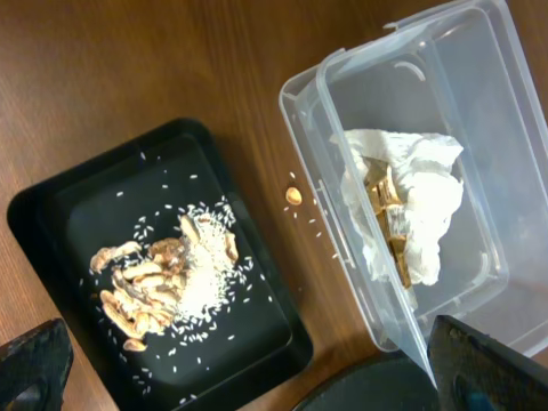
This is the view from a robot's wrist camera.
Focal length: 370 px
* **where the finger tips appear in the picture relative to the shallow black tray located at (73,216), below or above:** below
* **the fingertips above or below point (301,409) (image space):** above
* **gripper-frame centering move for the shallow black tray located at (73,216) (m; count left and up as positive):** (+0.17, -0.09)
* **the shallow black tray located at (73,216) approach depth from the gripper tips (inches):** 9
